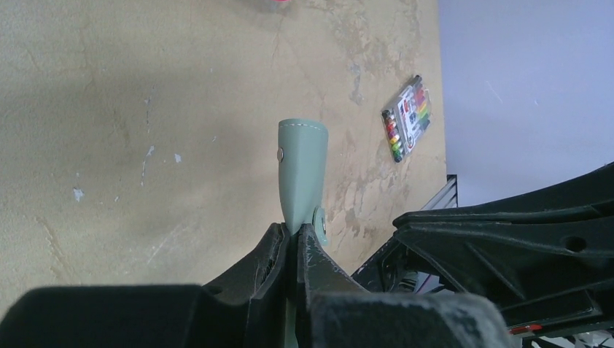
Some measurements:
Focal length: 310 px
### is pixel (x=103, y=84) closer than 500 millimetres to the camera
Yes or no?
Yes

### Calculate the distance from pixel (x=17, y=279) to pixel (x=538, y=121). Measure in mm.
Straight line: 782 millimetres.

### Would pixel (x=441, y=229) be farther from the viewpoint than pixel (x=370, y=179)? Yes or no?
No

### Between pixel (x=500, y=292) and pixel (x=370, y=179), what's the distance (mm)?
roughly 307 millimetres

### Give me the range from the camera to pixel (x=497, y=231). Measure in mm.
The camera is 155 millimetres from pixel (x=497, y=231).

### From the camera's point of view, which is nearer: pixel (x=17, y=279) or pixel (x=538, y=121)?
Closer: pixel (x=17, y=279)

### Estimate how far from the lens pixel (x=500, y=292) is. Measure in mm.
About 176 millimetres from the camera.

